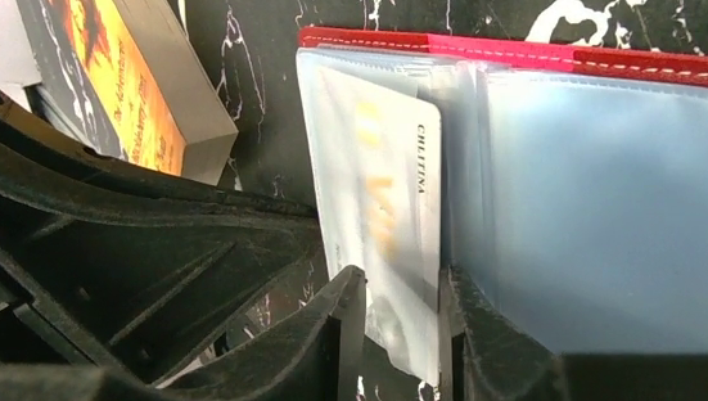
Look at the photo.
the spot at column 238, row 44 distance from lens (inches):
8.9
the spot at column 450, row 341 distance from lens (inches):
3.9
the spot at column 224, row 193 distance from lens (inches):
8.0
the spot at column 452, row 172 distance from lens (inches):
5.4
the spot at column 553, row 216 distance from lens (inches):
4.5
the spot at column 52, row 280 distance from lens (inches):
6.6
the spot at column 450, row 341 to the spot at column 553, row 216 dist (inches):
1.4
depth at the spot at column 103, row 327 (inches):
7.1
